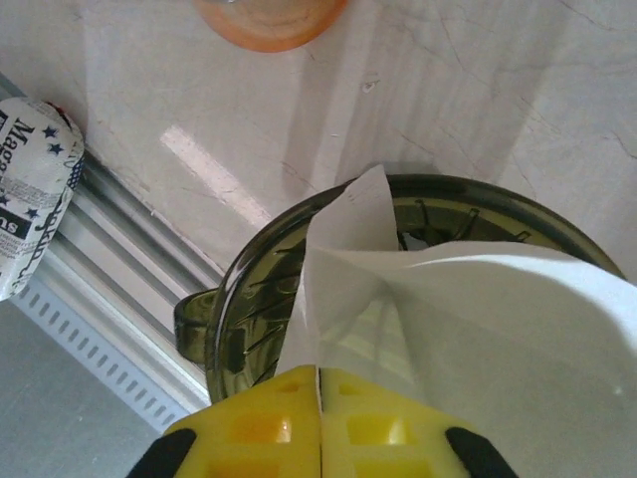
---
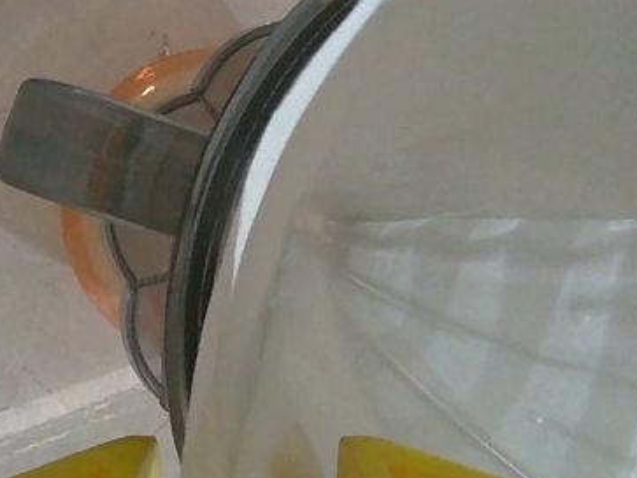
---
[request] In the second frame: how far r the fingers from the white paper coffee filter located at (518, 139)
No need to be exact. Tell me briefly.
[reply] 7 centimetres.
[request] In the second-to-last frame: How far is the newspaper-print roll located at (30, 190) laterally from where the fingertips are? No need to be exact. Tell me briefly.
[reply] Looks like 19 centimetres left.
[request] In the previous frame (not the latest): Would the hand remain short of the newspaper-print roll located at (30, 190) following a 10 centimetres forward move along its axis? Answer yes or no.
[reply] yes
